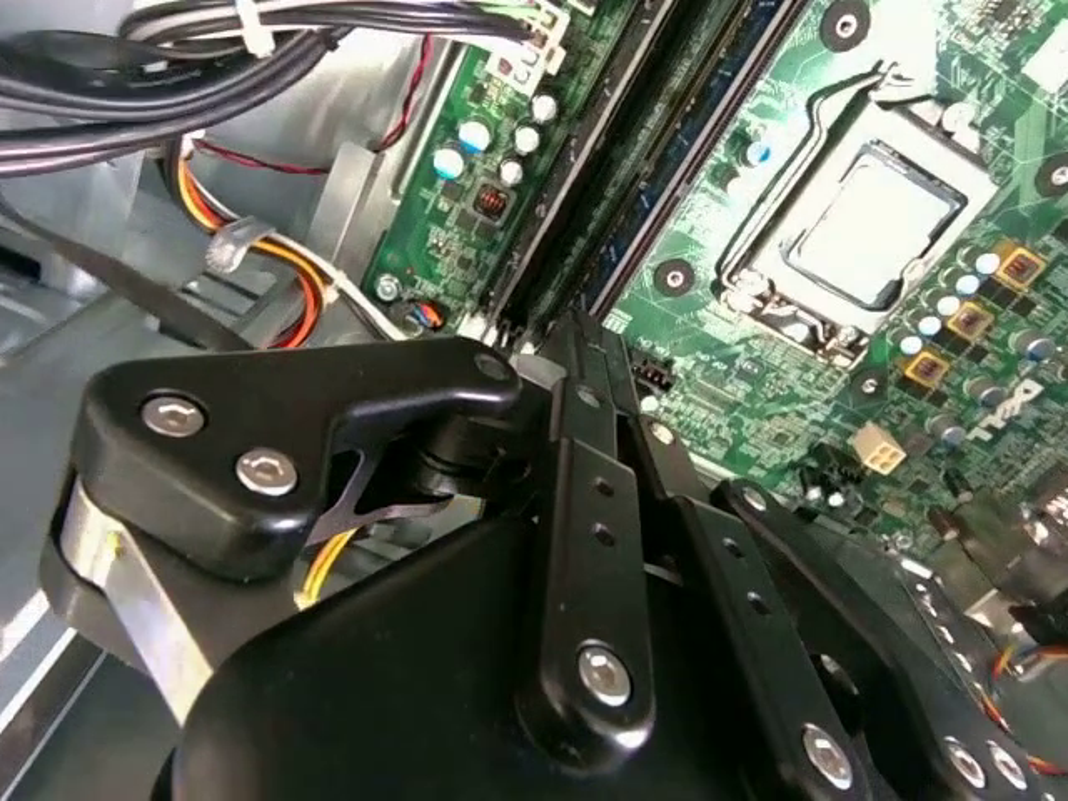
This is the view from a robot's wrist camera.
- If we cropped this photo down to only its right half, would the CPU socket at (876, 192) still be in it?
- yes
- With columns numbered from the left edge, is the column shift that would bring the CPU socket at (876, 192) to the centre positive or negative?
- negative
